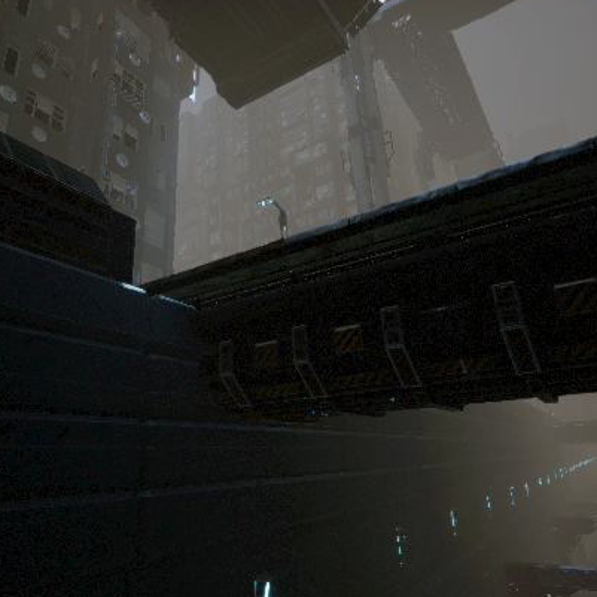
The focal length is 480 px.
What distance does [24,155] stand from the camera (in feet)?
21.5

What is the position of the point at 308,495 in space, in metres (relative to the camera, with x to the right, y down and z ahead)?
(0.16, 3.92, 9.85)

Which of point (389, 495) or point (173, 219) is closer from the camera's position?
point (389, 495)

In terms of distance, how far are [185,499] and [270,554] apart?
266cm

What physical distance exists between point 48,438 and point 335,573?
7.56 meters

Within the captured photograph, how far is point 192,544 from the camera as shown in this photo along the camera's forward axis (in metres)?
6.95

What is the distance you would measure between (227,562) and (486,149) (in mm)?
57205

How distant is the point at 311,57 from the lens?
2011cm

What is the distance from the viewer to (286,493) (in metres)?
9.20

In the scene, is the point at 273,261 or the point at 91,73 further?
the point at 91,73

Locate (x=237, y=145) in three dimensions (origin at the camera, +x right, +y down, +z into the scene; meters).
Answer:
(-8.83, -21.80, 65.73)

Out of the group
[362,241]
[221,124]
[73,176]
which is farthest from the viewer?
[221,124]

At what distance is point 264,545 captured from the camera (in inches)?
341

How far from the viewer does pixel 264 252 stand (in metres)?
6.31

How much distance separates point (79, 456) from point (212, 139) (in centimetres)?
6904

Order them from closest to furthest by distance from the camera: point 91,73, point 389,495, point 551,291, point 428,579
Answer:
1. point 551,291
2. point 389,495
3. point 428,579
4. point 91,73

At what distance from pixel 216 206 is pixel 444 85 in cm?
3482

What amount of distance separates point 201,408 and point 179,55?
27.5 meters

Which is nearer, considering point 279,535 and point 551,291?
point 551,291

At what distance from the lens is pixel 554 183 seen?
5.32 m

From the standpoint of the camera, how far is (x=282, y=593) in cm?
882

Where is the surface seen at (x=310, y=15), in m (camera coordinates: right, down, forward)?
(0.43, -11.52, 18.79)

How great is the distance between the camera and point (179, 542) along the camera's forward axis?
6.74 metres
